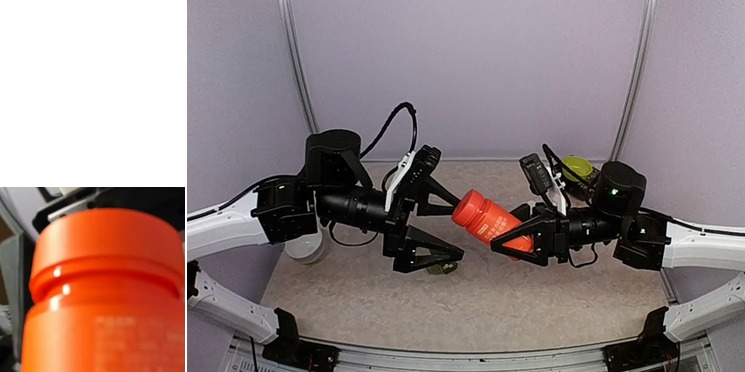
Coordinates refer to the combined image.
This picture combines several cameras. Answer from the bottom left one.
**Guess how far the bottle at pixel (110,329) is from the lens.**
Around 5.9cm

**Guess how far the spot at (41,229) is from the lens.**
Around 18.0cm

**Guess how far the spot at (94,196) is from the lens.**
Around 16.2cm

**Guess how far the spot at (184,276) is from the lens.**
Around 7.6cm

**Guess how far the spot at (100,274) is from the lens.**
Around 6.8cm

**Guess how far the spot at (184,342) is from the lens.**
Around 6.4cm

